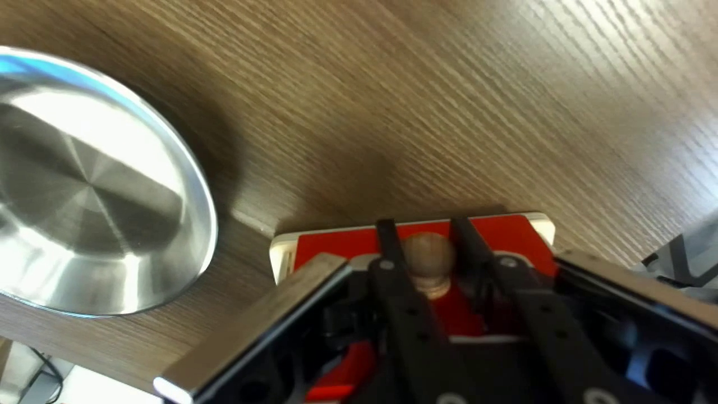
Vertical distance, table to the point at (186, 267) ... 0.018 metres
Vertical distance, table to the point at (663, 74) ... 0.000 metres
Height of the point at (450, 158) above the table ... 0.000 metres
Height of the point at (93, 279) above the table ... 0.017 metres
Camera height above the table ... 0.183 metres
